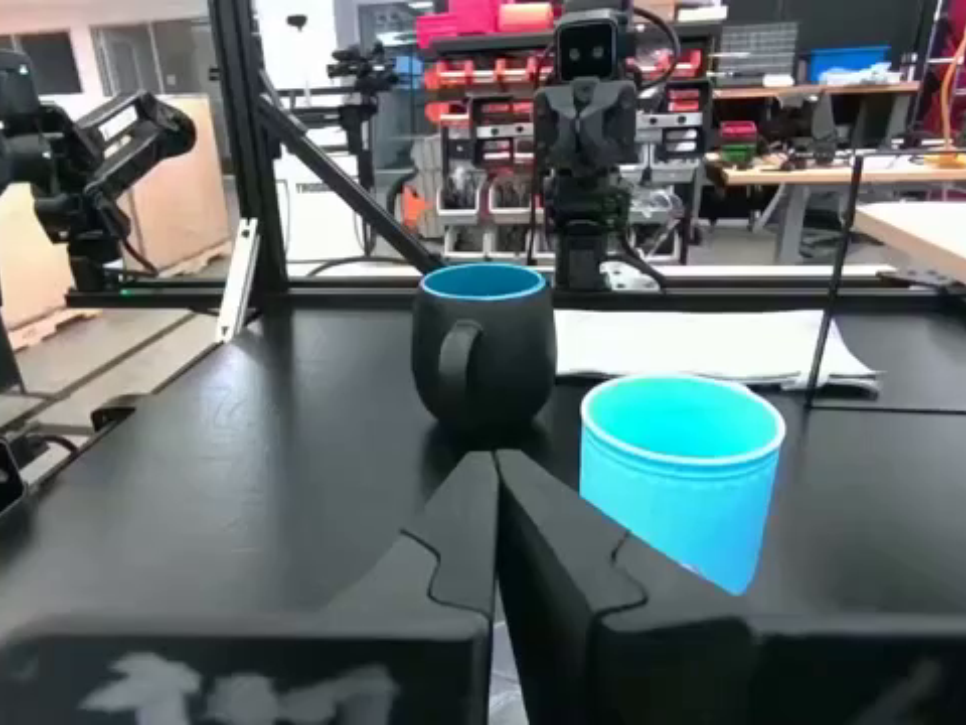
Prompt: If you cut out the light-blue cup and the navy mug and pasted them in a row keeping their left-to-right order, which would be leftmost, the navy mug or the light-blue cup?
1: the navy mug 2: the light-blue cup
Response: 1: the navy mug

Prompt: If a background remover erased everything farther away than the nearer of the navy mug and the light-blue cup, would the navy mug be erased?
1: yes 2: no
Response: 1: yes

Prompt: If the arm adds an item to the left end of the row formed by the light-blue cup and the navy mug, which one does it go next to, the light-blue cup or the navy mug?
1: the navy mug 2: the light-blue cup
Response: 1: the navy mug

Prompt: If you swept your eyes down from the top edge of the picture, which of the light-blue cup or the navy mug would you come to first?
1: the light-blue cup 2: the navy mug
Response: 2: the navy mug

